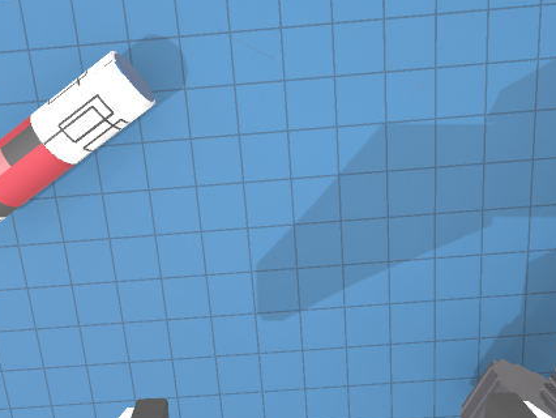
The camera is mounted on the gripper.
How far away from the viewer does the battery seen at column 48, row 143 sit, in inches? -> Its depth is about 3.8 in.
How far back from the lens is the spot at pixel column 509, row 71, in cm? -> I'd say 11.1 cm.
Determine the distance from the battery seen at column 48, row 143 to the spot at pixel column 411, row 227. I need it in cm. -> Roughly 8.8 cm.
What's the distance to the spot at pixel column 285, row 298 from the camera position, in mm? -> I'd say 124 mm.
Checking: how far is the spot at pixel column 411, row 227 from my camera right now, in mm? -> It's about 120 mm away.
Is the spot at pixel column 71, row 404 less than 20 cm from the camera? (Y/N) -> Y
